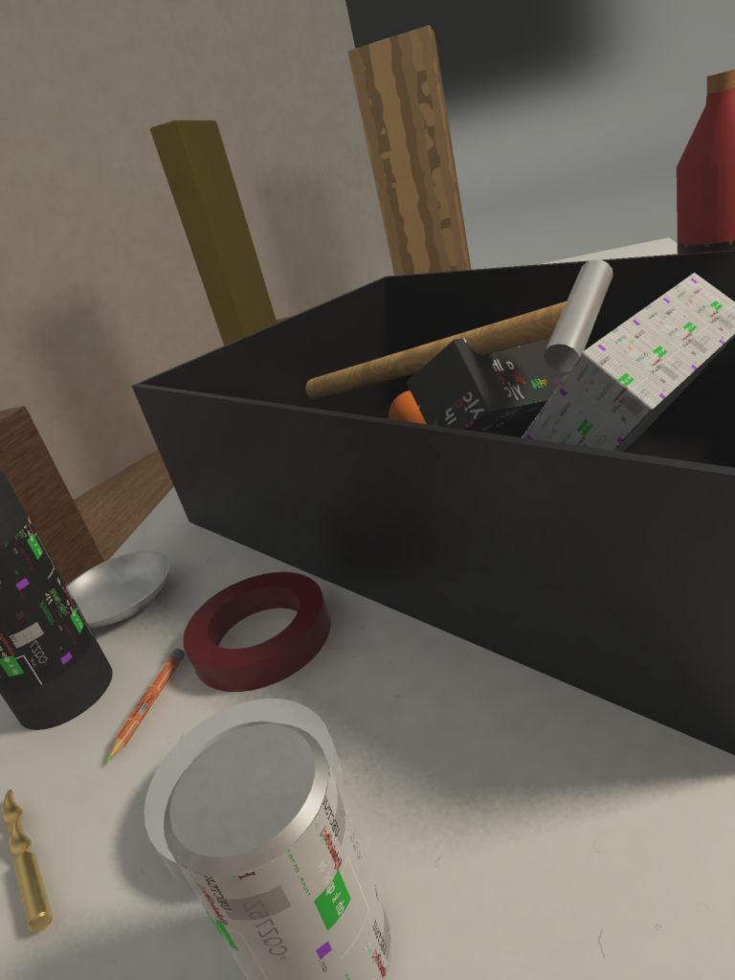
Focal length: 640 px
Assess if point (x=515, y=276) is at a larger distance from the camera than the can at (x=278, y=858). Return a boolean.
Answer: True
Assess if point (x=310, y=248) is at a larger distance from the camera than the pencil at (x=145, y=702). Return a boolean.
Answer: True
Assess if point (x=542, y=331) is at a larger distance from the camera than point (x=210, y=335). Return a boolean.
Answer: False
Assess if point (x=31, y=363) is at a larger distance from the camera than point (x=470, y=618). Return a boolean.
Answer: True
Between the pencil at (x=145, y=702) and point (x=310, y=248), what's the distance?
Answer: 470.5 centimetres
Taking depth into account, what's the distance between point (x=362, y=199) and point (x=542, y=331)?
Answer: 517.6 centimetres
